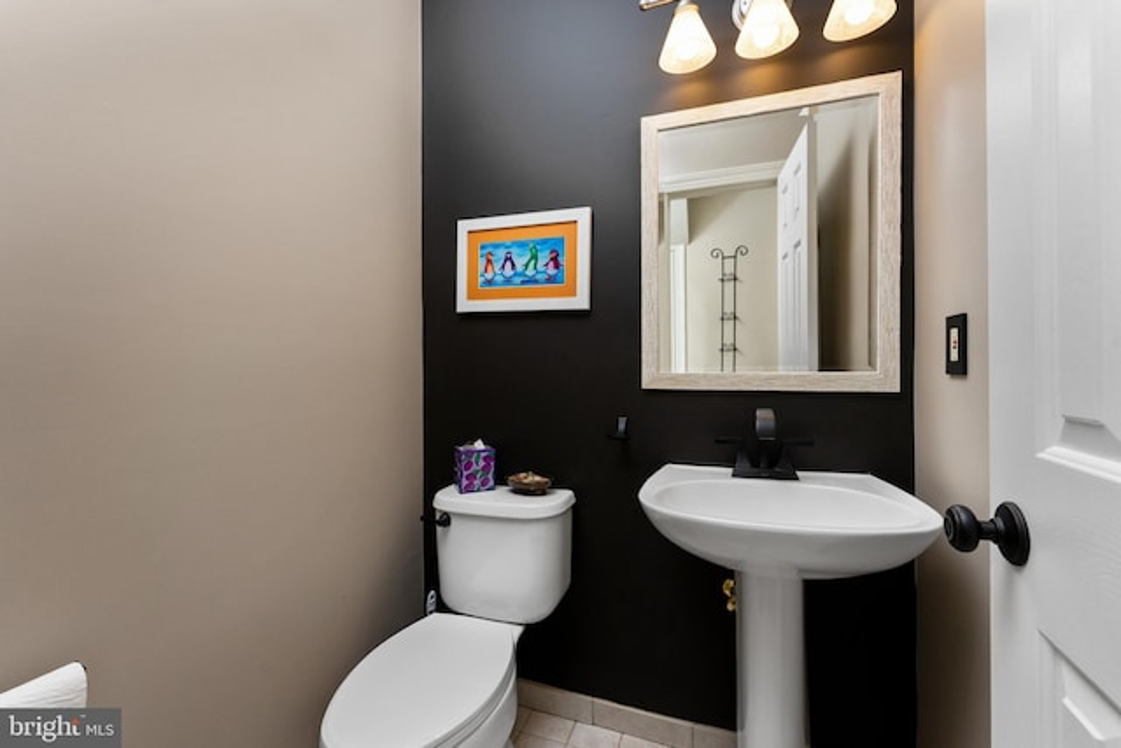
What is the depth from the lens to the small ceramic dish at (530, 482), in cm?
135.6
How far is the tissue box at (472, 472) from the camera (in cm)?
139.3
